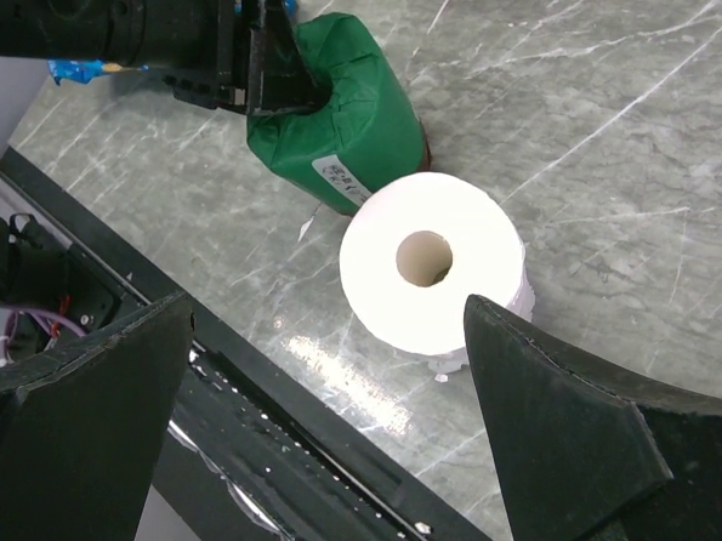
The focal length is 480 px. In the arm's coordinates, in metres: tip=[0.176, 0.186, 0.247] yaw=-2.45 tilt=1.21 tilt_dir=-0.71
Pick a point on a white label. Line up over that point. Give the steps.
White label: at (331, 170)
Going straight down, the gripper lands at: (433, 346)
Offset right in the picture ≈ -0.065 m
Offset up in the picture ≈ 0.122 m
Picture right, in the arm's axes = (cos(yaw), sin(yaw)) = (cos(-2.45), sin(-2.45)) = (-0.770, -0.638)
Picture up, in the arm's axes = (-sin(yaw), cos(yaw)) = (0.638, -0.770)
Move = offset right · picture right + offset up · picture up = -0.065 · (-0.770, -0.638) + 0.122 · (0.638, -0.770) = (0.128, -0.052) m
New position = tip + move = (0.176, 0.186) + (0.128, -0.052) = (0.304, 0.134) m
Length of the move = √(0.128² + (-0.052)²) = 0.138 m
Lined up already (within 0.02 m)? 0.138 ≥ 0.02, so no
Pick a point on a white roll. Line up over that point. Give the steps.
White roll: at (428, 243)
Going straight down, the gripper lands at: (433, 346)
Offset right in the picture ≈ 0.000 m
Offset up in the picture ≈ 0.062 m
Picture right, in the arm's axes = (cos(yaw), sin(yaw)) = (cos(-2.45), sin(-2.45)) = (-0.770, -0.638)
Picture up, in the arm's axes = (-sin(yaw), cos(yaw)) = (0.638, -0.770)
Move = offset right · picture right + offset up · picture up = 0.000 · (-0.770, -0.638) + 0.062 · (0.638, -0.770) = (0.040, -0.048) m
New position = tip + move = (0.176, 0.186) + (0.040, -0.048) = (0.216, 0.138) m
Length of the move = √(0.040² + (-0.048)²) = 0.062 m
Lined up already (within 0.02 m)? 0.062 ≥ 0.02, so no
